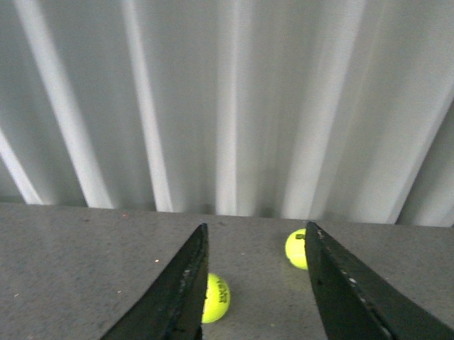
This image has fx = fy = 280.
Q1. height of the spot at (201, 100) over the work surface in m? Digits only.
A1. 0.264

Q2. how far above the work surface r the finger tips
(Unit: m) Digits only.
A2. 0.338

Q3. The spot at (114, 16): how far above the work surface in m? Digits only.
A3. 0.383

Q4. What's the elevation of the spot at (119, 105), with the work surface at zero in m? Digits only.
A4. 0.240

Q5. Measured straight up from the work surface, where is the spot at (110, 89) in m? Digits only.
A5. 0.270

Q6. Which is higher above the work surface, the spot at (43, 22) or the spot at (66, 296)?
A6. spot at (43, 22)

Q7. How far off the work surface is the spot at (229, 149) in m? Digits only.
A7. 0.181

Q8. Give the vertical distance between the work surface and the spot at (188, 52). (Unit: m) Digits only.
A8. 0.340

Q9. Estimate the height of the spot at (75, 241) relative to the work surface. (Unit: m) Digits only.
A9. 0.000

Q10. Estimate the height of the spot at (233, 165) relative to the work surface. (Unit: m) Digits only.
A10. 0.149

